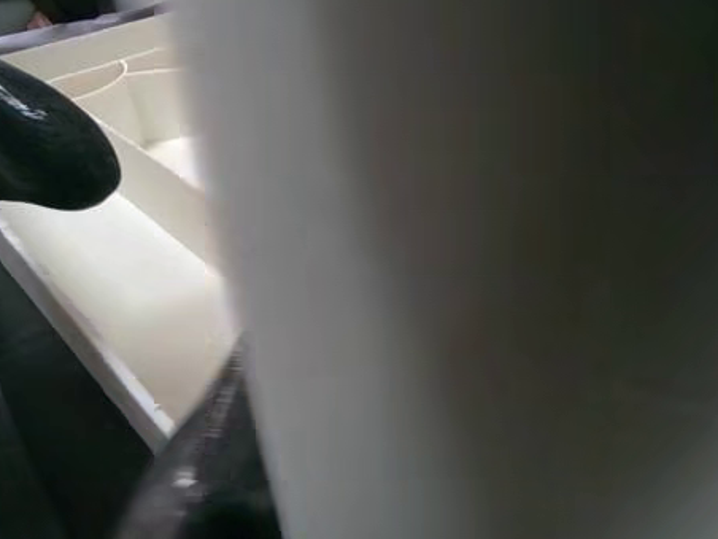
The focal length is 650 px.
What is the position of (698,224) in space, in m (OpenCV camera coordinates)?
(0.025, -0.003, 0.046)

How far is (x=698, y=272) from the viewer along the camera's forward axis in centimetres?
4.8

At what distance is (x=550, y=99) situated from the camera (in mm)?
44

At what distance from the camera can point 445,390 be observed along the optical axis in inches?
2.19

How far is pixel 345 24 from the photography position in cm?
4.7

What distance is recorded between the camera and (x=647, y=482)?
5.8 cm

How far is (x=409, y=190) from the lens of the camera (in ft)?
0.164

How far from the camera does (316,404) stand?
0.062 meters

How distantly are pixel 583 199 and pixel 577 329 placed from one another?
0.011m

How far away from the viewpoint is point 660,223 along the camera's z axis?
46 mm

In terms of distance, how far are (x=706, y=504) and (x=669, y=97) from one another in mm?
40

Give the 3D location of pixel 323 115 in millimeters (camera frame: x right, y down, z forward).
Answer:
(-3, -12, 51)

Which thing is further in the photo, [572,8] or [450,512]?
[450,512]

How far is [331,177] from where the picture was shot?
0.053 m

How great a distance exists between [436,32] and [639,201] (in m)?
0.019

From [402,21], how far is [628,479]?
0.044 metres

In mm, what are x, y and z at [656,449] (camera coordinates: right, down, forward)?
(27, 16, 56)

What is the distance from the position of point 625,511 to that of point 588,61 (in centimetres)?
4.2

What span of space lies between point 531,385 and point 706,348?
0.015 metres
